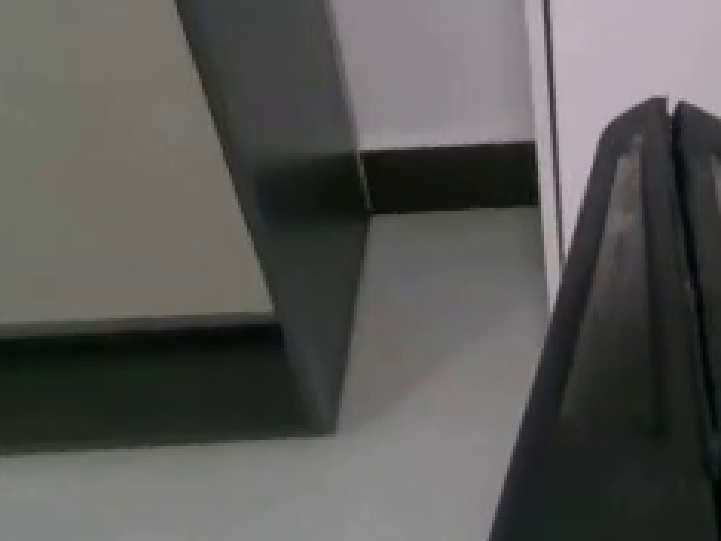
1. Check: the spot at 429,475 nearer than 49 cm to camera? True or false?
false
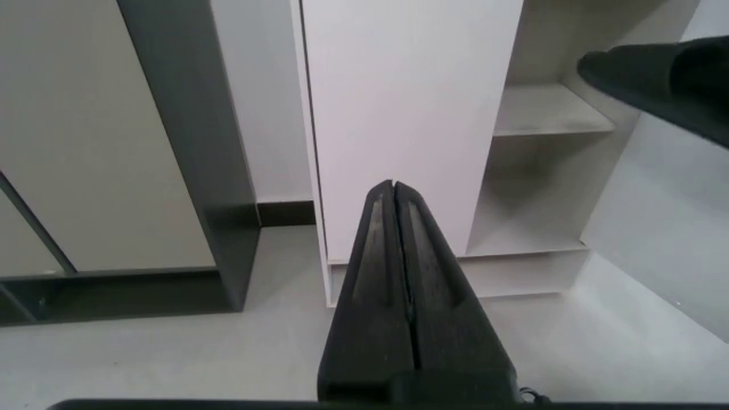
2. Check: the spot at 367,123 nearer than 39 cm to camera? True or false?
false
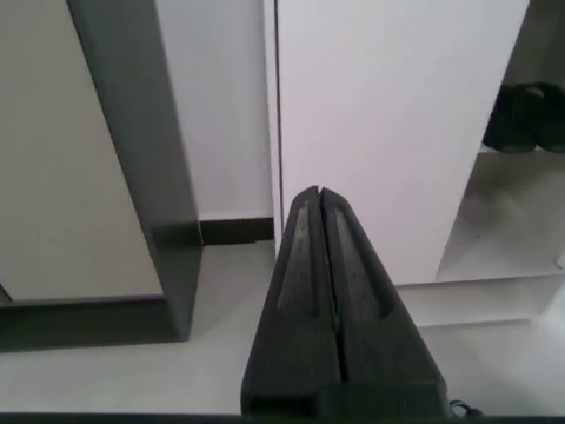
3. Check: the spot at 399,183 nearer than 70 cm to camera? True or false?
true
